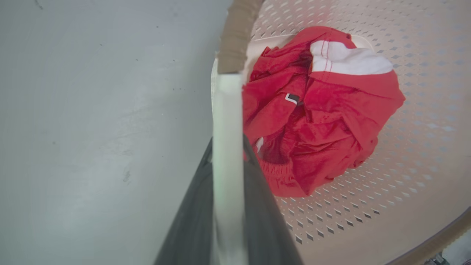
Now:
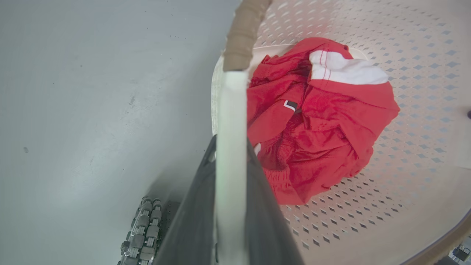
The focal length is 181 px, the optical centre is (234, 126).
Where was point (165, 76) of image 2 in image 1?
[167, 139]
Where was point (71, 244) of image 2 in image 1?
out of view
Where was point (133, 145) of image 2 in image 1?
[135, 229]
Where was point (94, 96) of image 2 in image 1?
[75, 178]
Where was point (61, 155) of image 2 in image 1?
[47, 249]
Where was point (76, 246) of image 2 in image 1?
out of view
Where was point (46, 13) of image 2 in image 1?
out of view
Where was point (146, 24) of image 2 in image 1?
[133, 72]
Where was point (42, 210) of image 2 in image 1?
out of view
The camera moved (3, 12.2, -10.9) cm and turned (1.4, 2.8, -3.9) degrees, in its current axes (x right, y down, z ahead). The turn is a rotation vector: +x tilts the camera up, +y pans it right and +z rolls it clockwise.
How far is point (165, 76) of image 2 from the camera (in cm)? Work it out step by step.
Same point in image 1: (167, 139)
Lens distortion: small
Without the rotation = (167, 139) rotated by (-1.4, -2.8, 3.9) degrees = (156, 139)
Shift in y = 139 - 76 = 63 px
Pixels from centre = 139 - 126 = 13 px
Depth = (focal length * move down - pixels from centre * move ahead) / shift = (181 * 12.2 - 13 * (-10.9)) / 63 = (2208.2 - (-141.7)) / 63 = 2349.9 / 63 = 37.3 cm
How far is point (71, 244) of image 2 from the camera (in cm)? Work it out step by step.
Same point in image 1: out of view, so can't triangulate
Estimated depth ≈ 39.3 cm
